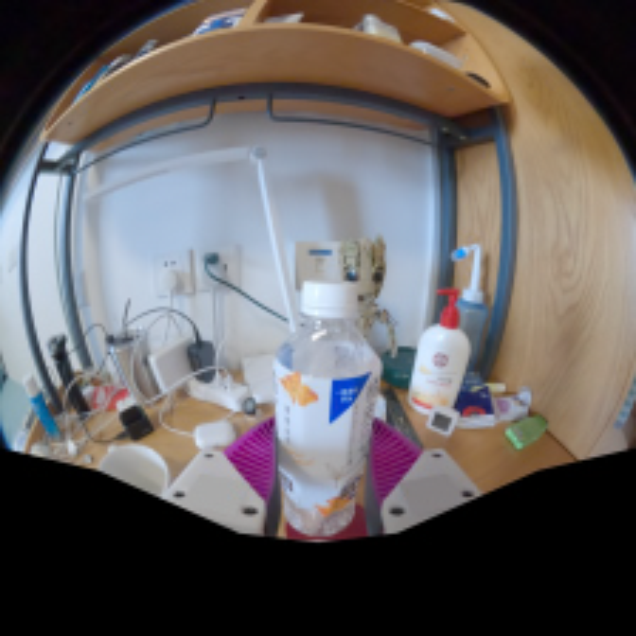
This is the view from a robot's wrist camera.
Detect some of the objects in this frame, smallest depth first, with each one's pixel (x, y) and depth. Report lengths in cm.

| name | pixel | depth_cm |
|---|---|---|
| black power adapter | [134, 418] | 25.8 |
| small white digital thermometer | [444, 418] | 29.2 |
| white pump bottle | [441, 362] | 30.0 |
| skeleton hand model | [359, 259] | 31.6 |
| white router box | [171, 364] | 33.9 |
| white power strip | [231, 396] | 34.6 |
| black power adapter | [203, 356] | 35.9 |

